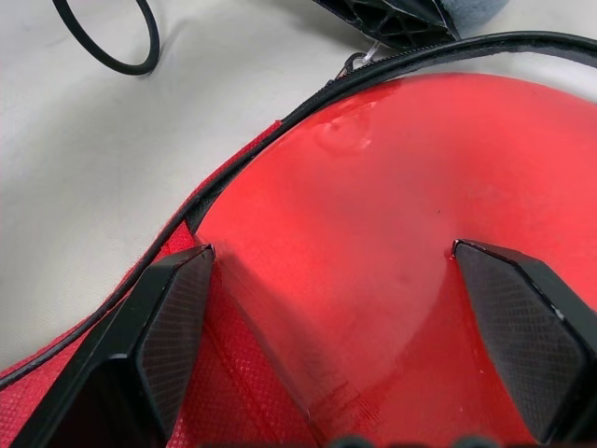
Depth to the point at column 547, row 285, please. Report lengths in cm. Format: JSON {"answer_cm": 6.9}
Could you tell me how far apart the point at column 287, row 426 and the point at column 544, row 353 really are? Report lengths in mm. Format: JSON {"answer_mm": 55}
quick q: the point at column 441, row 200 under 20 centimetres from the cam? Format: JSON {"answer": true}
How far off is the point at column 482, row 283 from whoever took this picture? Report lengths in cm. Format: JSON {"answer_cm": 8.4}
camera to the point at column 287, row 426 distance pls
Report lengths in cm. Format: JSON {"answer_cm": 8.4}
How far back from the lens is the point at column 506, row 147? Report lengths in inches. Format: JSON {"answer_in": 4.3}
